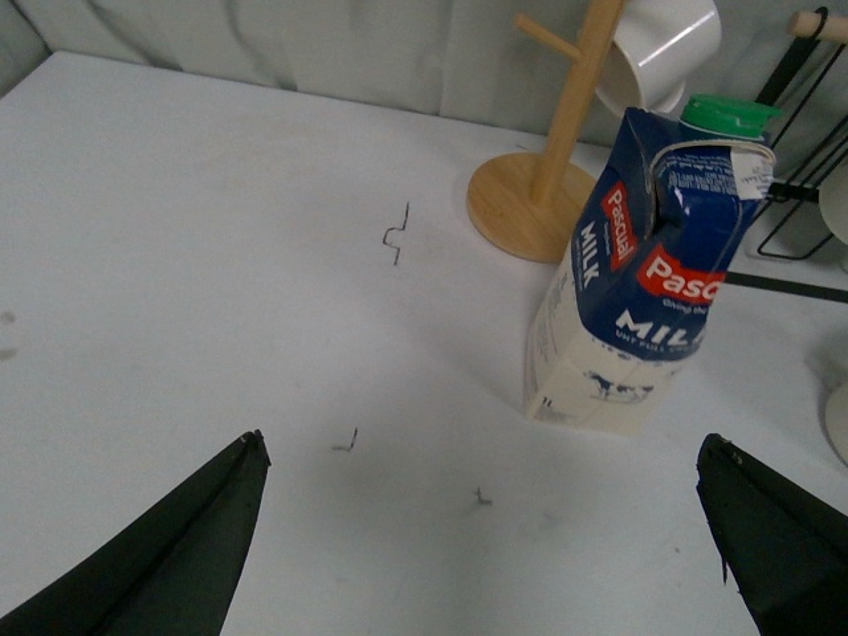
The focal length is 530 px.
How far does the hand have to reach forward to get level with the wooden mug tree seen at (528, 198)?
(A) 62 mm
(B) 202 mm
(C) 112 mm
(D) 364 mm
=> D
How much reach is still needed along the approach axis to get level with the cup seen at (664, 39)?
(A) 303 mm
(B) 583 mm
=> A
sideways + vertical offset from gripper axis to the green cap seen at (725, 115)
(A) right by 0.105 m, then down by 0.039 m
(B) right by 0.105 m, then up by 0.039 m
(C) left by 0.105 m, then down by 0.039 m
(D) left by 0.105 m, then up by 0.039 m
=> B
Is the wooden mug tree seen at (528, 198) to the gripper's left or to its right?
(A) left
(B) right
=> B
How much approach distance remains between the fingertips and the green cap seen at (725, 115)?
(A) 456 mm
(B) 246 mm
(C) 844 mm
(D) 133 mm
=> D
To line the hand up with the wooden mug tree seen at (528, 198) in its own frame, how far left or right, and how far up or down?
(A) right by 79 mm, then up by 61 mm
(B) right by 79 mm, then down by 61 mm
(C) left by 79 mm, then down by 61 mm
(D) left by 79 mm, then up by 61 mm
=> B
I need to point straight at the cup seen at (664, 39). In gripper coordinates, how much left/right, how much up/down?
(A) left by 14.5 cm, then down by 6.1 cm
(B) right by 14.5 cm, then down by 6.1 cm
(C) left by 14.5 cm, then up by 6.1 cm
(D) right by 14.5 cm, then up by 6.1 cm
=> D
